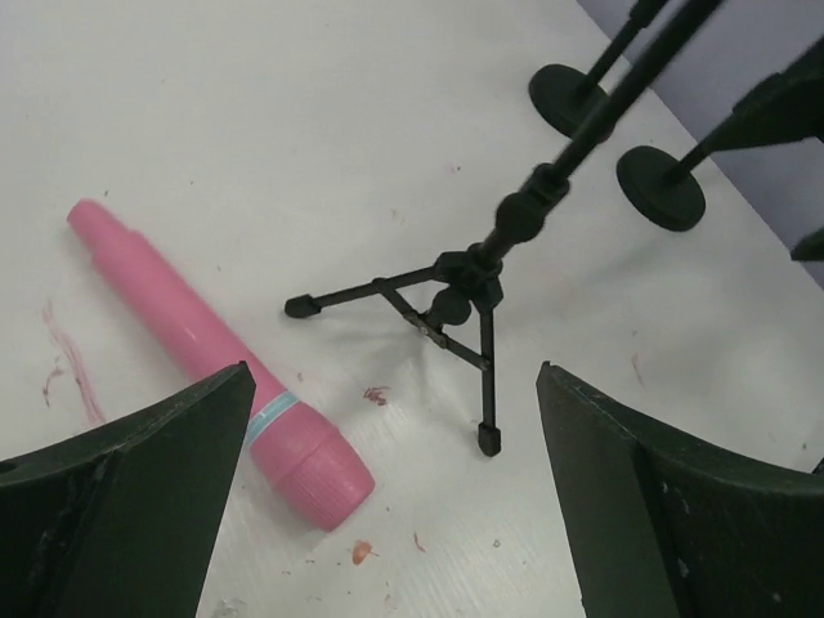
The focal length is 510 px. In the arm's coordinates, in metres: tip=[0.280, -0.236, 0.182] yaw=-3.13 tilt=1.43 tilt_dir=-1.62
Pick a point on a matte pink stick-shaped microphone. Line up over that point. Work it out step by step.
Matte pink stick-shaped microphone: at (301, 453)
Going straight down, the gripper lands at: (308, 474)
Gap right in the image ≈ -0.005 m
Gap up in the image ≈ 0.009 m
Image right, in the arm's axes = (cos(yaw), sin(yaw)) = (cos(-3.13), sin(-3.13)) = (-1.000, -0.012)
Image up, in the arm's axes = (-sin(yaw), cos(yaw)) = (0.012, -1.000)
Move = gap right · image right + gap up · image up = -0.005 · (-1.000, -0.012) + 0.009 · (0.012, -1.000) = (0.005, -0.009) m
Target = tip + move = (0.280, -0.236) + (0.005, -0.009) = (0.285, -0.245) m
Distance to move = √(0.005² + (-0.009)²) = 0.010 m
Lined up already (within 0.02 m)? 0.010 < 0.02, so yes
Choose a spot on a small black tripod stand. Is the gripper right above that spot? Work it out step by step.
Small black tripod stand: at (470, 271)
Going straight down, the gripper lands at: (308, 474)
Gap right in the image ≈ 0.063 m
Gap up in the image ≈ 0.098 m
Image right, in the arm's axes = (cos(yaw), sin(yaw)) = (cos(-3.13), sin(-3.13)) = (-1.000, -0.012)
Image up, in the arm's axes = (-sin(yaw), cos(yaw)) = (0.012, -1.000)
Move = gap right · image right + gap up · image up = 0.063 · (-1.000, -0.012) + 0.098 · (0.012, -1.000) = (-0.062, -0.099) m
Target = tip + move = (0.280, -0.236) + (-0.062, -0.099) = (0.218, -0.335) m
Distance to move = √((-0.062)² + (-0.099)²) = 0.117 m
Lined up (within 0.02 m)? 0.117 ≥ 0.02, so no
